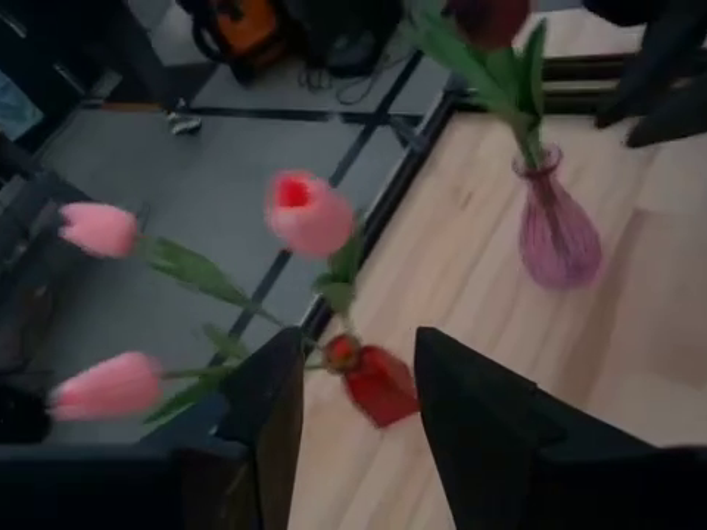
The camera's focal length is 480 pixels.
the vase located at [560, 242] left or right of hand: right
fingertip advance needed to reach the vase located at [560, 242] (mm): 300
